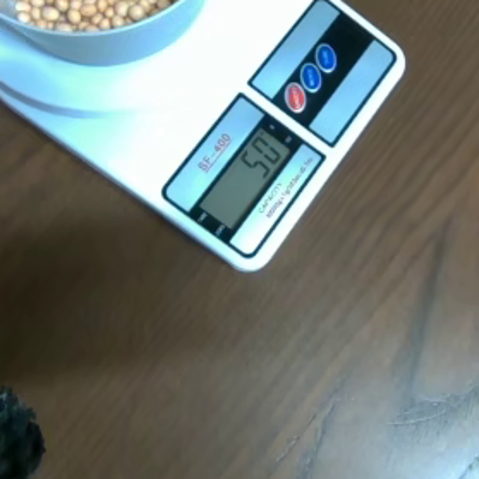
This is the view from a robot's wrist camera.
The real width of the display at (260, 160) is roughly 2.1 cm.
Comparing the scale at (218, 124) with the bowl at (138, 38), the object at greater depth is the scale.
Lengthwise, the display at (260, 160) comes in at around 5.1 cm.
